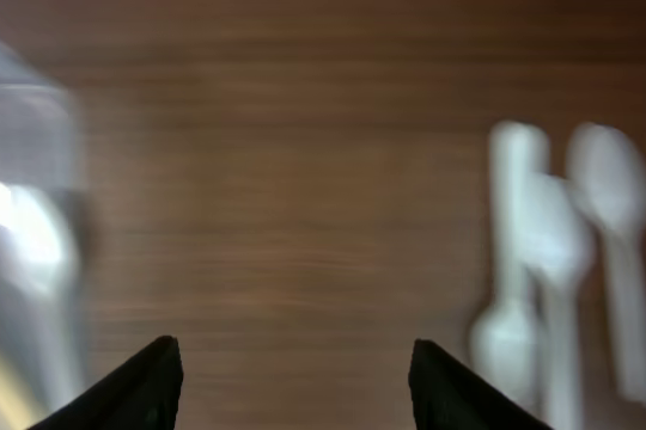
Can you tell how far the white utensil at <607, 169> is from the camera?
23 cm
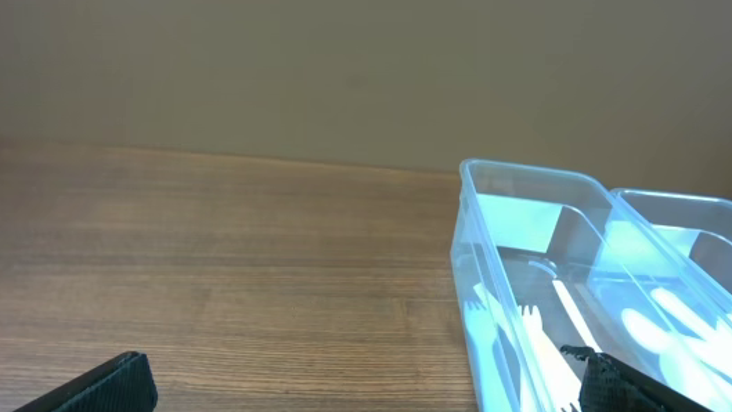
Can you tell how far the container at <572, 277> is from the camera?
44 cm
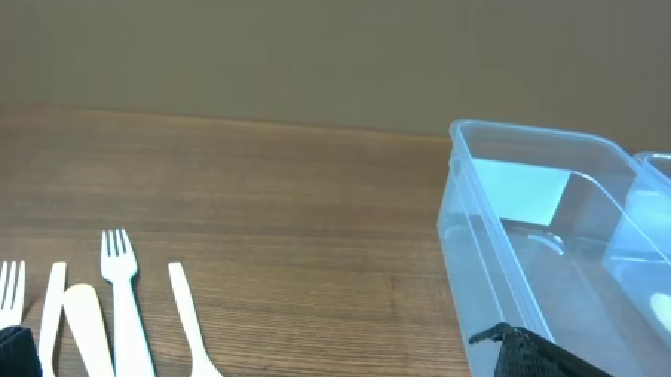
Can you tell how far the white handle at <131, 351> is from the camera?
29 cm
